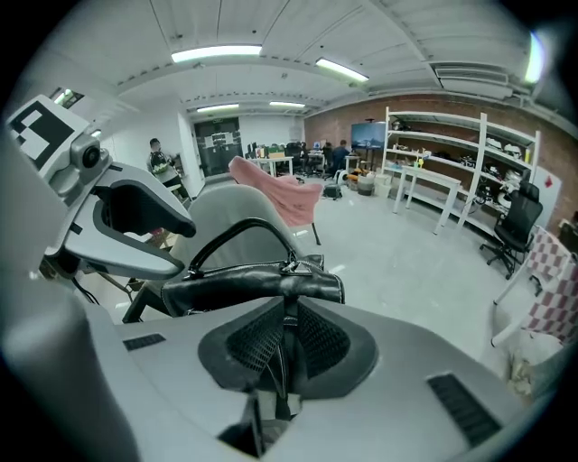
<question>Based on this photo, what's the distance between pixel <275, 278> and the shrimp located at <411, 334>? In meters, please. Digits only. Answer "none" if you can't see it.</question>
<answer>none</answer>
